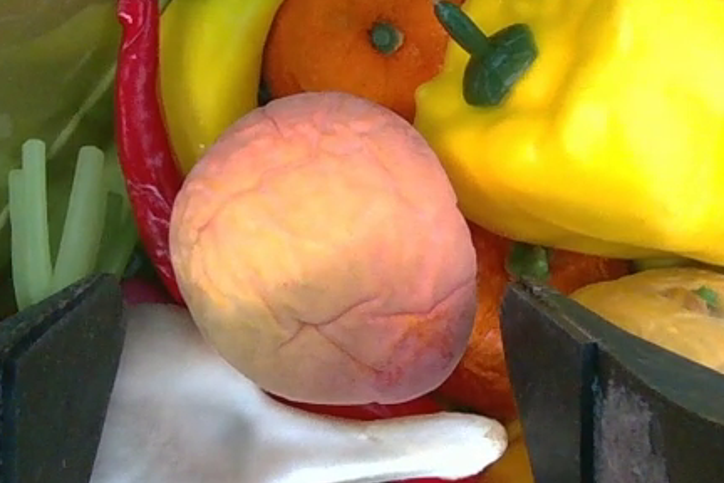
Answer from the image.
Would you mind estimating how wide the peach seen at (322, 247) is? A rough figure will do. Tell me briefly. Answer: For the peach seen at (322, 247), the width is 59 mm.
What's the depth of the peach seen at (322, 247) in this frame? A rough figure will do. Tell me briefly. Answer: In this image, the depth of the peach seen at (322, 247) is roughly 133 mm.
